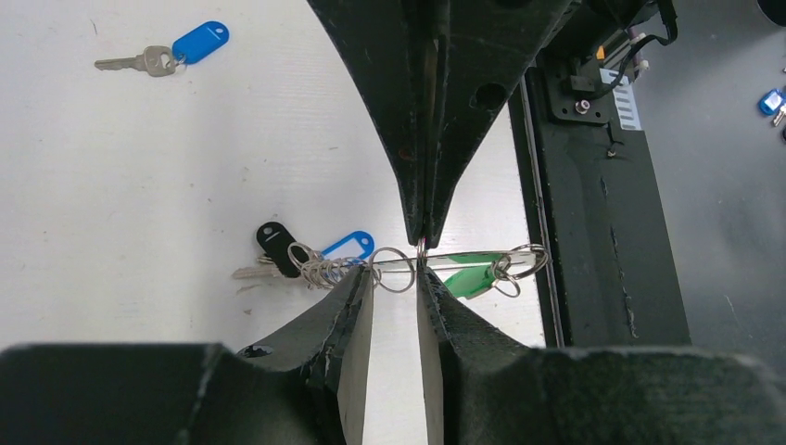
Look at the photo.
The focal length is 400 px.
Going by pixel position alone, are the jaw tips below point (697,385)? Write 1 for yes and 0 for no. 0.
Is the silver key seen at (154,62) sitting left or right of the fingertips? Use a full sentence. For alignment with the silver key seen at (154,62), the direction of travel is left.
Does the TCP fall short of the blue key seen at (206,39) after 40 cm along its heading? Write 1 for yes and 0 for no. 0
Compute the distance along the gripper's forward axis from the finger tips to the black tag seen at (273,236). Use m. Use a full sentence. The approach-axis offset between the TCP and the black tag seen at (273,236) is 0.100 m.
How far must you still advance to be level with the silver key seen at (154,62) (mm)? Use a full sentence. The silver key seen at (154,62) lies ahead of the gripper tips, along the gripper axis, by 211 mm.
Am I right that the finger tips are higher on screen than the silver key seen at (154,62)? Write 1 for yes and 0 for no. 0.
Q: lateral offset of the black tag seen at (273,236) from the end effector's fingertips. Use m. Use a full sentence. The left/right gap between the gripper fingers and the black tag seen at (273,236) measures 0.090 m left.
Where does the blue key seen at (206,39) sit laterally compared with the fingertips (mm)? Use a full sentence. The left/right displacement of the blue key seen at (206,39) relative to the tool tip is 153 mm left.
